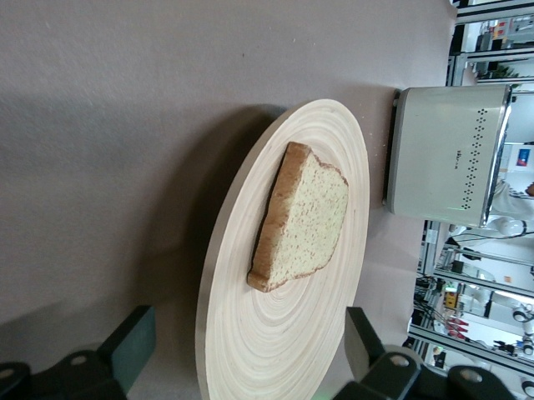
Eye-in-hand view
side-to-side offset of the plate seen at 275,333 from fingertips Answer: 1.6 cm to the right.
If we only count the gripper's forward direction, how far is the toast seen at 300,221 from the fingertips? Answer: Approximately 10.9 cm.
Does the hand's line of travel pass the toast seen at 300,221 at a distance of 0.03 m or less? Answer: No.
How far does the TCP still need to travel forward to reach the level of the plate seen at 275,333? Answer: Approximately 13.4 cm.
